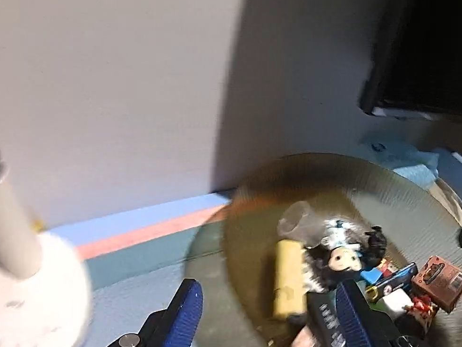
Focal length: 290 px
The yellow battery measures 0.026 m across.
The segment joining the orange box at (441, 281) and the ribbed golden bowl at (434, 206) has a length of 0.098 m.
